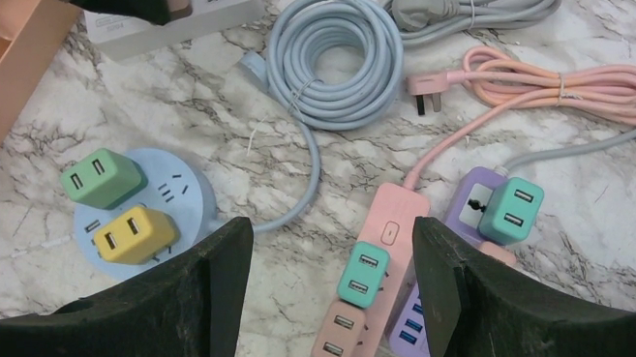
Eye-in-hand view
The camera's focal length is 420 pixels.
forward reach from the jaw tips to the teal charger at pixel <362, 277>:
42 millimeters
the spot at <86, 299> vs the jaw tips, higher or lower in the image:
lower
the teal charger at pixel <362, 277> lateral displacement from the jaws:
right 14 millimeters
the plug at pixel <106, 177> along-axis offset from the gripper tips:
108 millimeters
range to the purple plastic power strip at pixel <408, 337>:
308 millimeters
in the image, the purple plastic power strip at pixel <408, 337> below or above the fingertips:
below
